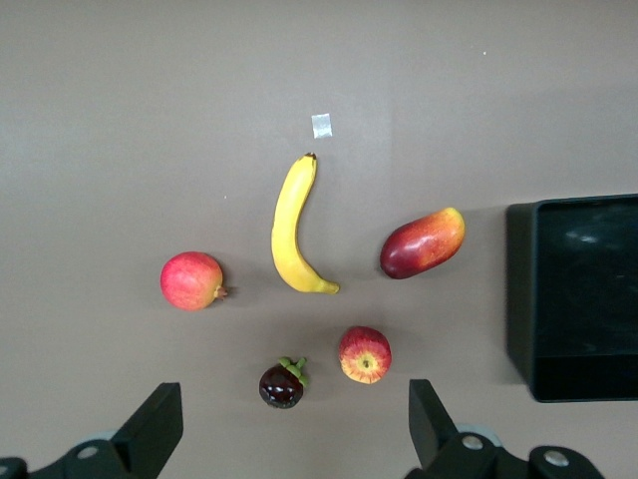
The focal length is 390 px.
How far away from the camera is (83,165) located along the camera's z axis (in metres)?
0.529

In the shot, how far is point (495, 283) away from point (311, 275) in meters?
0.256

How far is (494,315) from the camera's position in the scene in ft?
1.773

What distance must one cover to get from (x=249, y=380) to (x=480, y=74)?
0.528 meters

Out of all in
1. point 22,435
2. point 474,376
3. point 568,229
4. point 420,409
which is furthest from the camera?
point 22,435

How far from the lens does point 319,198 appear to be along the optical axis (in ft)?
1.724

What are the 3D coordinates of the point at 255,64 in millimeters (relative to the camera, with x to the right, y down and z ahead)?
(-87, -235, 503)

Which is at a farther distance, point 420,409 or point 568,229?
point 568,229

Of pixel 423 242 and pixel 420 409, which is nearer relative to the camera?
pixel 420 409

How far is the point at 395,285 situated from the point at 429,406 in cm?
41.9

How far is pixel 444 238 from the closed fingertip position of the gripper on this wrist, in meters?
0.358

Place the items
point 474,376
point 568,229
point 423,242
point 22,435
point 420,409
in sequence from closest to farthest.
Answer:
point 420,409
point 423,242
point 568,229
point 474,376
point 22,435

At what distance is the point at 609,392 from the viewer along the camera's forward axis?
47.1cm

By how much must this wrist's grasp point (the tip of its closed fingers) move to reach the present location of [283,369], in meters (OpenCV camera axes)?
(-0.043, 0.110, 0.365)

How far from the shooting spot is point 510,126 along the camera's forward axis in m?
0.503

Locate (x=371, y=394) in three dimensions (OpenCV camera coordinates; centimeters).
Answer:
(7.2, 22.0, 56.3)

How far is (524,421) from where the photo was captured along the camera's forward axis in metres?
0.562

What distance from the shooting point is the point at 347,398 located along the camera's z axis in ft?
1.855

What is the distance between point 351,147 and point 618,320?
443 millimetres

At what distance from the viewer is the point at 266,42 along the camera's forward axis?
0.499 meters

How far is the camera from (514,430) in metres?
0.564

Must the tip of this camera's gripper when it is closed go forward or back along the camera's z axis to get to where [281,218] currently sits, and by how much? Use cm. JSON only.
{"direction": "forward", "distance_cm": 33.9}

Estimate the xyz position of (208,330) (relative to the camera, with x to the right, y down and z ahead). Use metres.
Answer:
(-0.164, 0.126, 0.558)

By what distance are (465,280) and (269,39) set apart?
0.415 metres

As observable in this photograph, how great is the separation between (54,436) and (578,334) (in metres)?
0.795

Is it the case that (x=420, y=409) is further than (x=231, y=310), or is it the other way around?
(x=231, y=310)

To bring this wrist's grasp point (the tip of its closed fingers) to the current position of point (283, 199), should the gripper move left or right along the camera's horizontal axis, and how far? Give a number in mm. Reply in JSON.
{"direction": "left", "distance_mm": 40}
